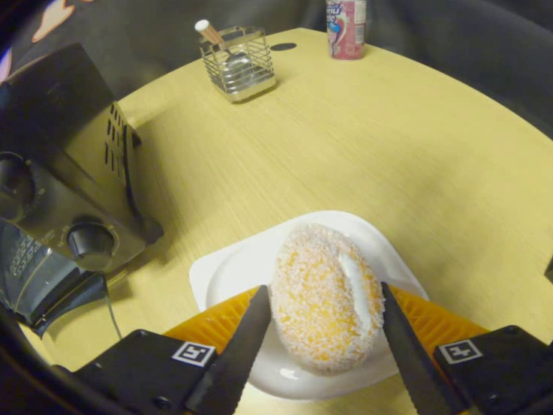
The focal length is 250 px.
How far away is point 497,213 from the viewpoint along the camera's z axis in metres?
0.15

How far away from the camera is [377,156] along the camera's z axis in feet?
0.69

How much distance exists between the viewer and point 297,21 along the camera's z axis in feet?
1.63

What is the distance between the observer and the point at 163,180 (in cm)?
24.8

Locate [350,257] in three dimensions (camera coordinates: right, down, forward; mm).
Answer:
(36, 29, 117)

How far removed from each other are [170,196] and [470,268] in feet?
0.90

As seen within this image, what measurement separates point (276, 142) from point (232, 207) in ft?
0.30

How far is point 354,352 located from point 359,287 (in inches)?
1.46

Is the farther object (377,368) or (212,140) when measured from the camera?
(212,140)

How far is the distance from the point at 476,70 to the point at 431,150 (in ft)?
1.54

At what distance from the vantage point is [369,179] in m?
0.20

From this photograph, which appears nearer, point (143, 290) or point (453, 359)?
point (453, 359)

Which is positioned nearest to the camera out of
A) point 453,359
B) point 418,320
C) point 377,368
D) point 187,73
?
point 453,359

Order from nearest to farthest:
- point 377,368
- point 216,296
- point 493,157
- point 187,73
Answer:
point 377,368, point 216,296, point 493,157, point 187,73

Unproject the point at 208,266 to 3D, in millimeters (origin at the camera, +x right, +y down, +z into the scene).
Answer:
(-52, 50, 173)

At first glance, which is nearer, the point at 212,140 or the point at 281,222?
the point at 281,222

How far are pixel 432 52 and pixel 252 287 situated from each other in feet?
2.32

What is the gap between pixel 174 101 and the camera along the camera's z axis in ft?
1.17

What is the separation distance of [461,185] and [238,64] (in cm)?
29.8

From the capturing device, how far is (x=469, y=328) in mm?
68

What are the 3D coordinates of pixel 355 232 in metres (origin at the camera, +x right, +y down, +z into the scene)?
(0.054, 0.020, 0.163)

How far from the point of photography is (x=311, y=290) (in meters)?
0.11

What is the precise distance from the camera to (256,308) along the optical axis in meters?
0.12
